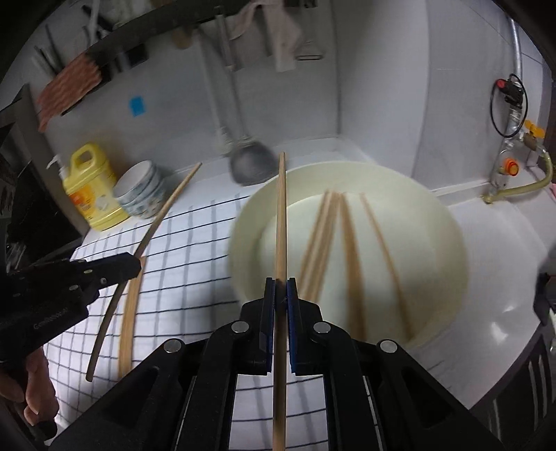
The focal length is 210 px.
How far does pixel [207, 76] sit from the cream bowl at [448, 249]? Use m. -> 0.506 m
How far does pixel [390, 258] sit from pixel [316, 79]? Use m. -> 0.399 m
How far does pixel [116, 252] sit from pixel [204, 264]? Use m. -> 0.232 m
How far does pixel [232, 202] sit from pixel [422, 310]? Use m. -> 0.346 m
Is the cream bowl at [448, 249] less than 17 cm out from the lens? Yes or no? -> no
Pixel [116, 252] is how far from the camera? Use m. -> 0.358 m
